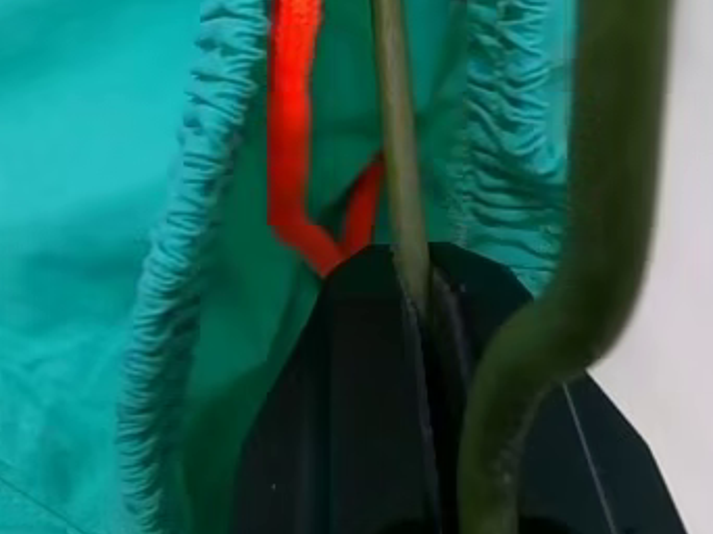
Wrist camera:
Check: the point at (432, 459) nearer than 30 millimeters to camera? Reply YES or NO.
NO
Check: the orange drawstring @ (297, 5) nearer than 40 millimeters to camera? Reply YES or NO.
NO
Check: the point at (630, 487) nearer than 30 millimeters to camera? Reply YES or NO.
NO
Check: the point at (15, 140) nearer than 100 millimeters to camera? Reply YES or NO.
NO
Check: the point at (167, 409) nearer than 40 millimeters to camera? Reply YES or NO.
NO
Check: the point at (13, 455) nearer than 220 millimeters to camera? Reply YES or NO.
YES
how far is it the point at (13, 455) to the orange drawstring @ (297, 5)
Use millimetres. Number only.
100
